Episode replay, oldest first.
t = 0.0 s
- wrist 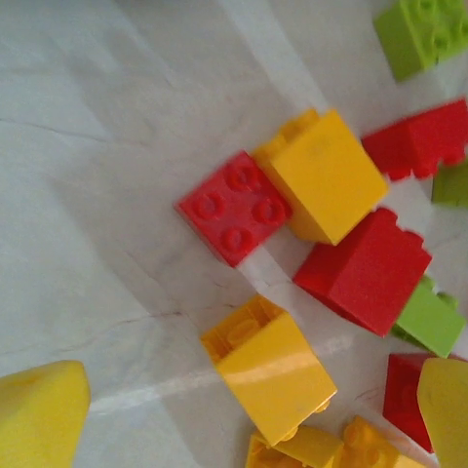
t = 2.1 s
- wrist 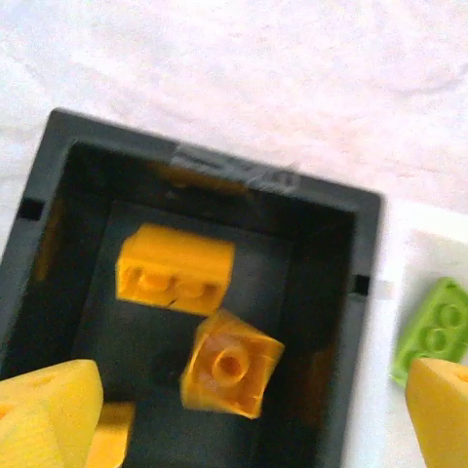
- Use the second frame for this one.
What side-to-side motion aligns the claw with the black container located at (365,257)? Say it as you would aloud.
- right by four centimetres
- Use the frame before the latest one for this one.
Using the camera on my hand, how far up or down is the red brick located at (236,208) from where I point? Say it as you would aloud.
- up by two centimetres
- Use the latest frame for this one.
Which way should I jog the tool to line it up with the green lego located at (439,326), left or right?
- right
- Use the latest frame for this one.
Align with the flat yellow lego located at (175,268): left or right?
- left
